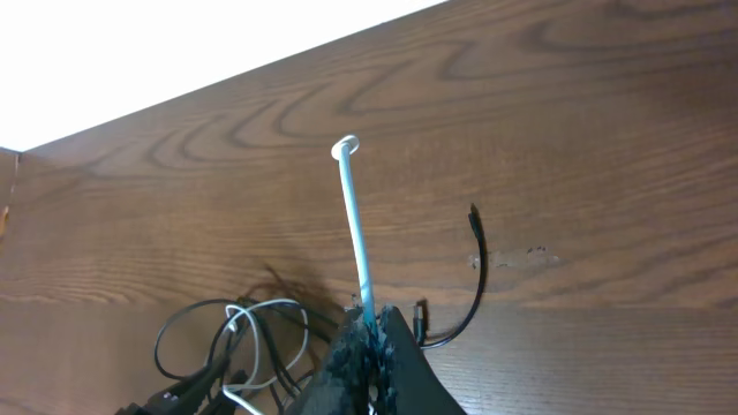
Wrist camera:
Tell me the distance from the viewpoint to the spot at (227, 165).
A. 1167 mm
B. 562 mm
B
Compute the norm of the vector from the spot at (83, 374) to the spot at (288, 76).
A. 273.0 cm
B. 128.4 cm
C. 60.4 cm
C
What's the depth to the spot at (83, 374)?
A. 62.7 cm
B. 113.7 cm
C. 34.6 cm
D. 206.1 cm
A
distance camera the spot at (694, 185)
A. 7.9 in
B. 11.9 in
B
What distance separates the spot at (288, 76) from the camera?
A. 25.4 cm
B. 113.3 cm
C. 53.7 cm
C
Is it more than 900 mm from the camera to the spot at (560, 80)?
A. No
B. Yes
A
